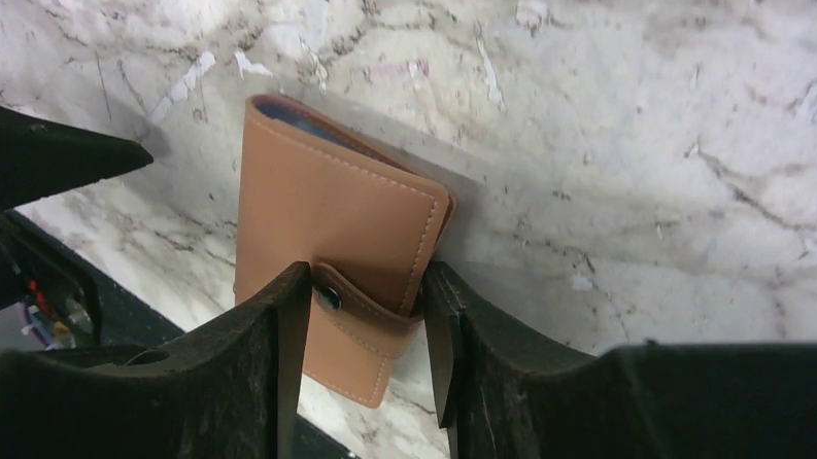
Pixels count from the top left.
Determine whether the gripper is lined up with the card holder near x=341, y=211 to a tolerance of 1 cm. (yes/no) no
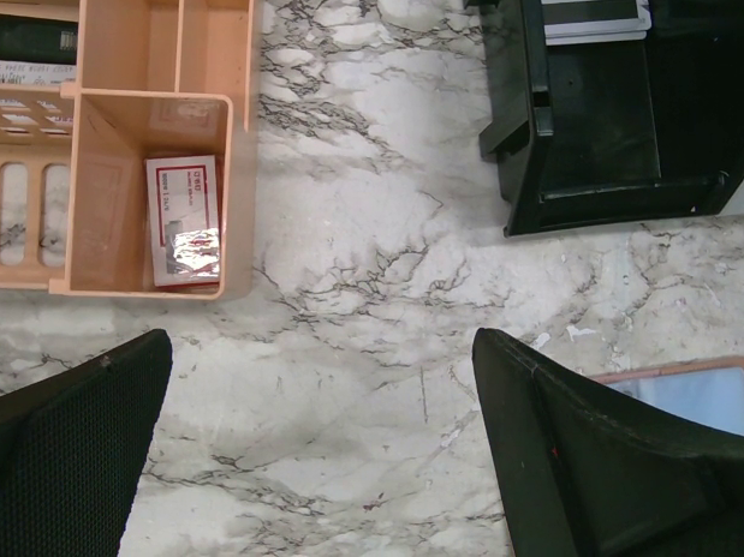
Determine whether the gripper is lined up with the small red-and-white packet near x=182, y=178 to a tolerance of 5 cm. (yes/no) no
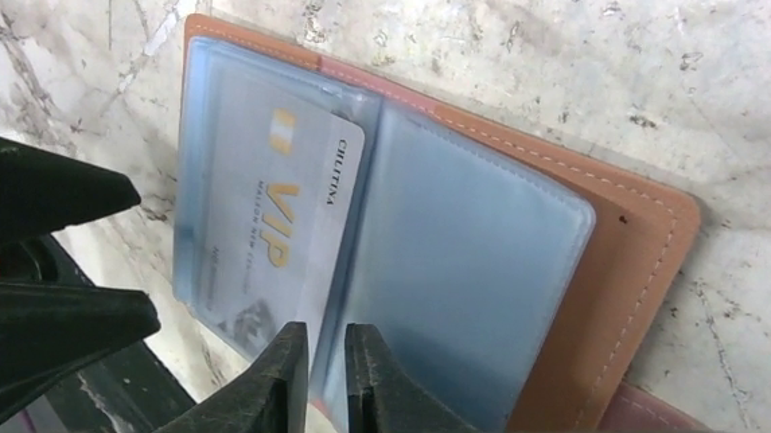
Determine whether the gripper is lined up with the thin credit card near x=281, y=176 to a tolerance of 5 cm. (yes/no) yes
